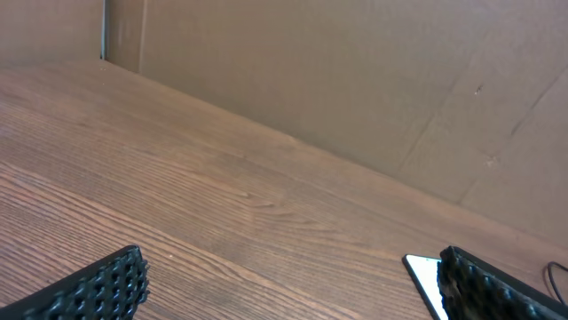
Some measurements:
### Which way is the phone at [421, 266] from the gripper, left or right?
right

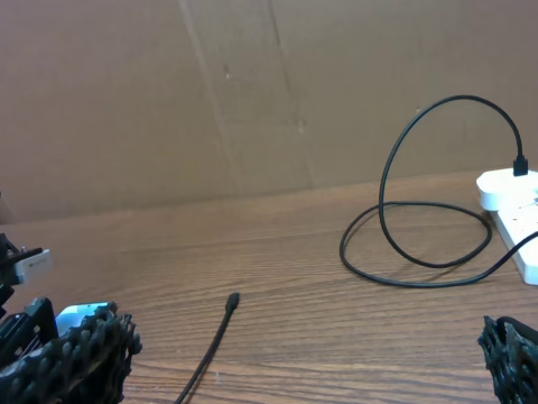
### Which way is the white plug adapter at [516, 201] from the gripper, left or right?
right

